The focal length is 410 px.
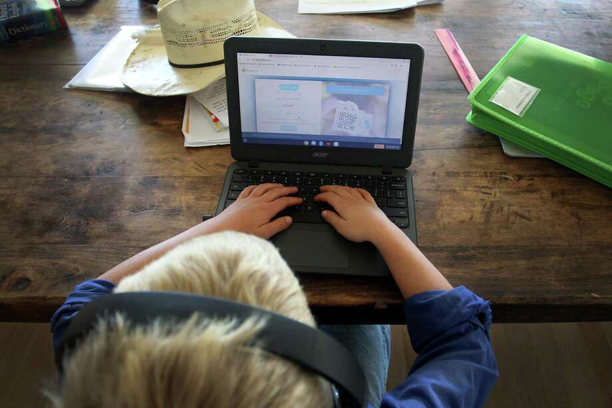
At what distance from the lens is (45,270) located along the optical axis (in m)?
0.67

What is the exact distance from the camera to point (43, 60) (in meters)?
1.07

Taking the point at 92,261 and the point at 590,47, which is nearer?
the point at 92,261

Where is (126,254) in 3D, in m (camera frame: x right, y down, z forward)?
(-0.30, 0.08, 0.68)

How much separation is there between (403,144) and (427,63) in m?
0.38

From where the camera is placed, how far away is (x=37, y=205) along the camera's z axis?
76 centimetres

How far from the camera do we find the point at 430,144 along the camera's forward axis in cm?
85

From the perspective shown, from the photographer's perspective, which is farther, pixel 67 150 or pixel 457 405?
pixel 67 150

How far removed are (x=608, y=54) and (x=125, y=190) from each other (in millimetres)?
1189

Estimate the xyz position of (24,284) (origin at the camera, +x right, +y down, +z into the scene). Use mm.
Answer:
(-452, 129, 656)

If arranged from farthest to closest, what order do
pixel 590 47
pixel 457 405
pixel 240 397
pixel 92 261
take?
pixel 590 47 → pixel 92 261 → pixel 457 405 → pixel 240 397

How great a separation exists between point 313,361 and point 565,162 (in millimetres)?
709

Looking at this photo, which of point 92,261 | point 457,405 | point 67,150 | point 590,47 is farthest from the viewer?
point 590,47

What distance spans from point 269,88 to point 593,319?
2.18 ft

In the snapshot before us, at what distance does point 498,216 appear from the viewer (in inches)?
28.5

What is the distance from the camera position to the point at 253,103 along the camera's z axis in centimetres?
76

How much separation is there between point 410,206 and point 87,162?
2.11ft

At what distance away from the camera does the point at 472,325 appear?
58 centimetres

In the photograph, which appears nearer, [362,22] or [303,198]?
[303,198]

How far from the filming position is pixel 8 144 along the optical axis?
0.87m

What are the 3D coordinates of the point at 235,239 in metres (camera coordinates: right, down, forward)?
(-0.07, 0.03, 0.38)

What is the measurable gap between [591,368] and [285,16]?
1364mm

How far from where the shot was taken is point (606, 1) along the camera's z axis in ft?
4.02
